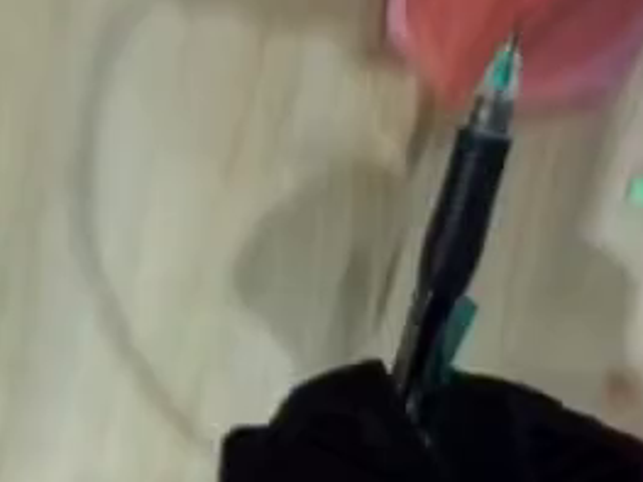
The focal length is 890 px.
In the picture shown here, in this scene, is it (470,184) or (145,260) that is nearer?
(470,184)

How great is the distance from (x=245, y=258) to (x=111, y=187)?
5.8 cm

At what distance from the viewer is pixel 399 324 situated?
0.32m

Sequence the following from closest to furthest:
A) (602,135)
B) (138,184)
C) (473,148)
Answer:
1. (473,148)
2. (602,135)
3. (138,184)

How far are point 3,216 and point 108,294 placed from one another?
52mm

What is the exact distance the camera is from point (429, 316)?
192mm

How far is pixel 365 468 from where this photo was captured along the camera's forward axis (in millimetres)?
155

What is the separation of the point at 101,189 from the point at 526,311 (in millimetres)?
160

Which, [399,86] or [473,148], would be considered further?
[399,86]

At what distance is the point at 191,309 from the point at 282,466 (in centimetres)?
18.4

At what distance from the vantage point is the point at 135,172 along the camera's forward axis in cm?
33.0

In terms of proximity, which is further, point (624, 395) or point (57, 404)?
point (57, 404)

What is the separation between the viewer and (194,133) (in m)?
0.33

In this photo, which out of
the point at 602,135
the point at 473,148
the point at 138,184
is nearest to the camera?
the point at 473,148

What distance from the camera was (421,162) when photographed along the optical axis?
31.8 centimetres

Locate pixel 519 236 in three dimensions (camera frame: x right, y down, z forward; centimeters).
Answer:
(6.6, -0.1, 31.6)

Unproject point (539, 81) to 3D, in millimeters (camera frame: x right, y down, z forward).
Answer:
(63, -46, 277)

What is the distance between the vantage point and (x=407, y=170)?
319 millimetres

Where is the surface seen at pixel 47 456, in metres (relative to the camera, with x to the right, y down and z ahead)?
(-0.111, 0.087, 0.347)

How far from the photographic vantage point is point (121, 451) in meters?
0.34

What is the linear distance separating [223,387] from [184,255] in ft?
0.17

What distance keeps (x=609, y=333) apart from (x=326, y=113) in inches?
4.82

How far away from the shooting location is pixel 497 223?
1.040 feet
